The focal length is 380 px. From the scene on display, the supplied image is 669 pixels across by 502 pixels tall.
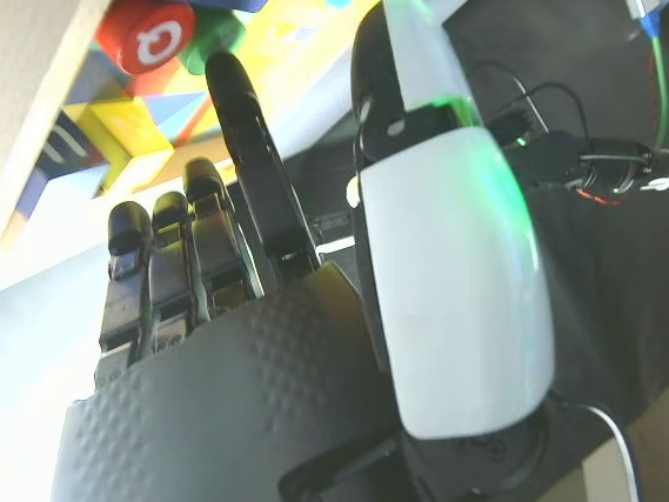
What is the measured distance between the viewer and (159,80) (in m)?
0.166

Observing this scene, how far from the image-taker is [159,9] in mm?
104

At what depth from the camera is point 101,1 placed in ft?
0.286

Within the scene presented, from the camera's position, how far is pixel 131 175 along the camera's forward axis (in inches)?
6.35

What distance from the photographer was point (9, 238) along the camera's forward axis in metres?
0.133

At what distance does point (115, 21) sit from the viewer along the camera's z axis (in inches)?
4.01
